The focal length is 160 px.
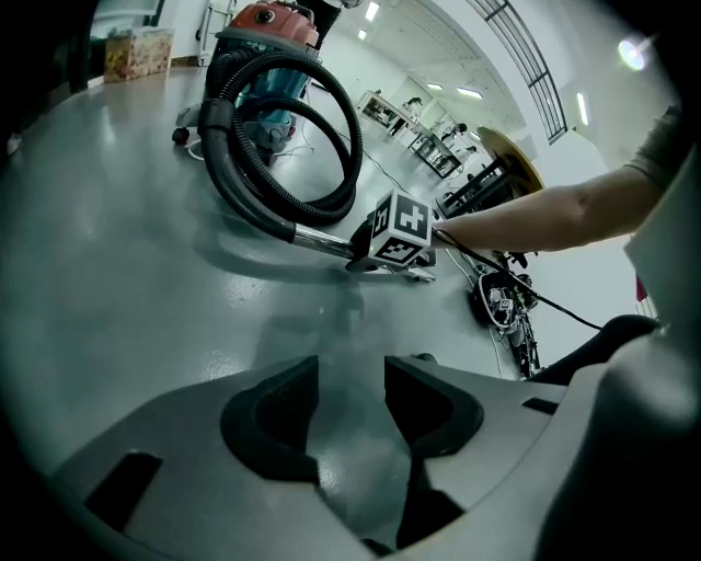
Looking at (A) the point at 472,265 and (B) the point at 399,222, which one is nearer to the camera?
(B) the point at 399,222

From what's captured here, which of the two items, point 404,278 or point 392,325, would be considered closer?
point 392,325

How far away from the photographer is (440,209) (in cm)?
135.3

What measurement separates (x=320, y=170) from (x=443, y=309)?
699 millimetres

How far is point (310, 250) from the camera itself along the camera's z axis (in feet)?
1.196

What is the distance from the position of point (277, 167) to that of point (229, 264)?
371 millimetres

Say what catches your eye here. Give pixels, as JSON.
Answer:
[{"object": "red-topped vacuum cleaner", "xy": [269, 43]}, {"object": "hose", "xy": [237, 164]}]

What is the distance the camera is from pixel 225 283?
0.238 meters

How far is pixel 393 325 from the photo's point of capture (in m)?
0.402

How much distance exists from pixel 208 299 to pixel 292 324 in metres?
0.145

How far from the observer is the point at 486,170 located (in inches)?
46.17

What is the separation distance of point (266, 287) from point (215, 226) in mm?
166

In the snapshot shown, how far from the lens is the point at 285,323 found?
268 millimetres

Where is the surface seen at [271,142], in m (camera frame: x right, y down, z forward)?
(-0.216, -0.371, 0.357)

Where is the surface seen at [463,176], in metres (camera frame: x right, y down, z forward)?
(2.810, -2.486, 3.247)

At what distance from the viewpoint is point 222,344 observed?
0.201 metres

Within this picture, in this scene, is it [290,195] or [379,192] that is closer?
[290,195]

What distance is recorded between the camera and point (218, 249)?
0.253 metres
